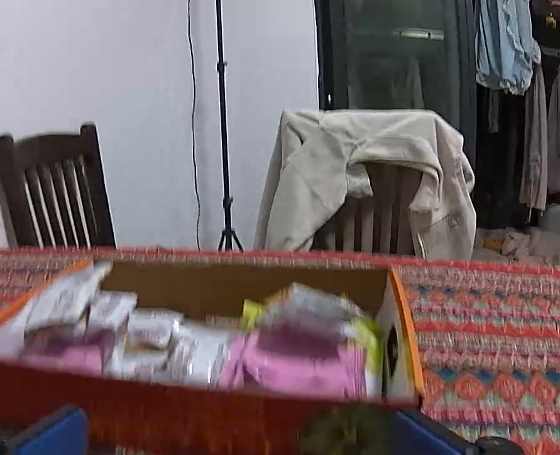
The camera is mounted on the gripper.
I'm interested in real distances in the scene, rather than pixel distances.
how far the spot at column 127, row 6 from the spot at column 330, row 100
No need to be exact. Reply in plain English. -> Straight-line distance, the spot at column 127, row 6 to the spot at column 330, row 100: 0.9 m.
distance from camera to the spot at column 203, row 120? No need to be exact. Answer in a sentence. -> The spot at column 203, row 120 lies at roughly 1.9 m from the camera.
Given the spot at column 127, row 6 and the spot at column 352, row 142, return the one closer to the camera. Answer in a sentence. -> Between the spot at column 127, row 6 and the spot at column 352, row 142, the lens is nearest to the spot at column 352, row 142.
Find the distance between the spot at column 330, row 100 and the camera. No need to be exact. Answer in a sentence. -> As far as I can tell, the spot at column 330, row 100 is 2.0 m from the camera.
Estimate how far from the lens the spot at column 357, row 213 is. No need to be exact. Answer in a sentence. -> In camera coordinates, the spot at column 357, row 213 has a depth of 1.3 m.
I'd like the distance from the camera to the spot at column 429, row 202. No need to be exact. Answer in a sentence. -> The depth of the spot at column 429, row 202 is 1.2 m.
